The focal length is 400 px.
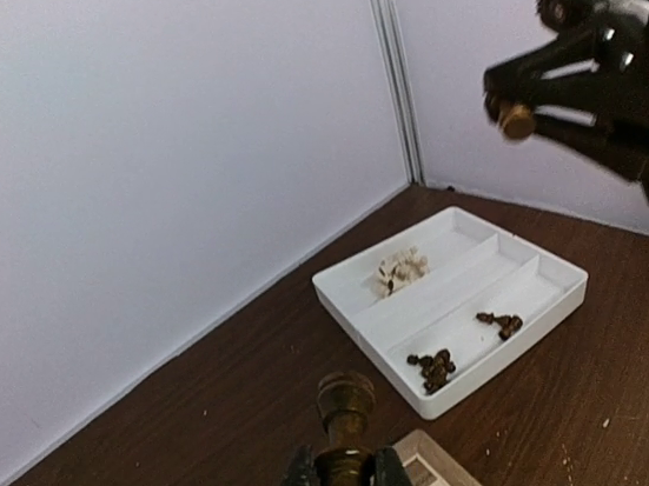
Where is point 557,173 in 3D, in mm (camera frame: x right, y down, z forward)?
(417, -129, 622)

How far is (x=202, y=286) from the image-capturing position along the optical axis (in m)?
0.602

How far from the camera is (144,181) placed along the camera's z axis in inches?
20.15

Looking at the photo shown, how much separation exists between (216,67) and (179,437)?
0.512 m

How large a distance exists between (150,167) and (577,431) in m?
0.604

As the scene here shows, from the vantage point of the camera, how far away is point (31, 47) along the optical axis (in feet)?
1.194

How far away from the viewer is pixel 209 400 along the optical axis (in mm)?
464

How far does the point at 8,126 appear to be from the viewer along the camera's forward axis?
37.1 centimetres

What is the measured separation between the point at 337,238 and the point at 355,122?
8.98 inches

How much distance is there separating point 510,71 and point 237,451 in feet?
1.400

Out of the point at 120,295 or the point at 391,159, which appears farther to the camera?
the point at 391,159

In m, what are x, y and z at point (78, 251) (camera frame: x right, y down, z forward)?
(-0.331, 0.008, 0.465)

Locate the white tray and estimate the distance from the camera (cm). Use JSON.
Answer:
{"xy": [461, 285], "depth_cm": 51.9}

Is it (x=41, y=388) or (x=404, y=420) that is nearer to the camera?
(x=404, y=420)

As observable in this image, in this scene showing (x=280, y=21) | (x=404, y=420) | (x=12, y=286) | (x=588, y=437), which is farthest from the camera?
(x=280, y=21)

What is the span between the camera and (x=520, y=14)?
53.0 centimetres

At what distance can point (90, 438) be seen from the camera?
44.3 centimetres

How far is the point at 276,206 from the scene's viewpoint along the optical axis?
26.26 inches
